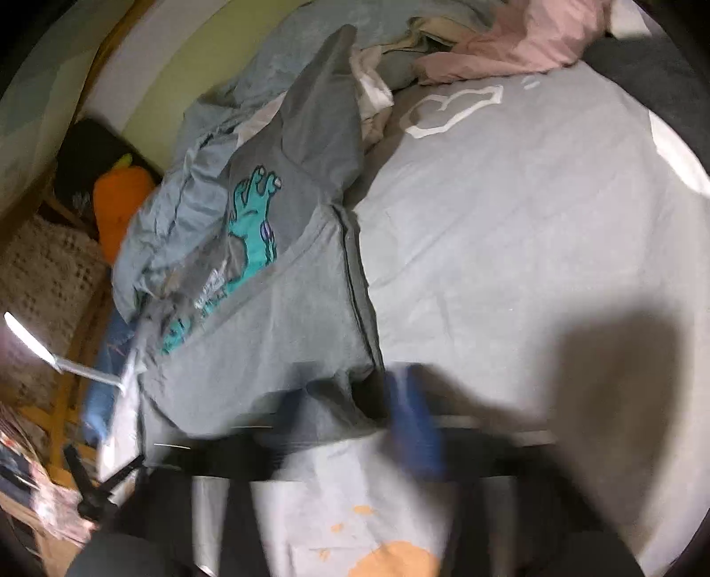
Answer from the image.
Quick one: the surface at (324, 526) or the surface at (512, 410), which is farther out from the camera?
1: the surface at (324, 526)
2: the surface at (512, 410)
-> 1
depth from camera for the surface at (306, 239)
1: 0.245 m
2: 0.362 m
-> 1
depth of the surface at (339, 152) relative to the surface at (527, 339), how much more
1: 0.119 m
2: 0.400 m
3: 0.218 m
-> 1
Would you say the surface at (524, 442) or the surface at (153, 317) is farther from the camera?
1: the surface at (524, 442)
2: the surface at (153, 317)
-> 2
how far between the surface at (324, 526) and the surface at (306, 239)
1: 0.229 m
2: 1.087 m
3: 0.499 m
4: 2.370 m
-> 1
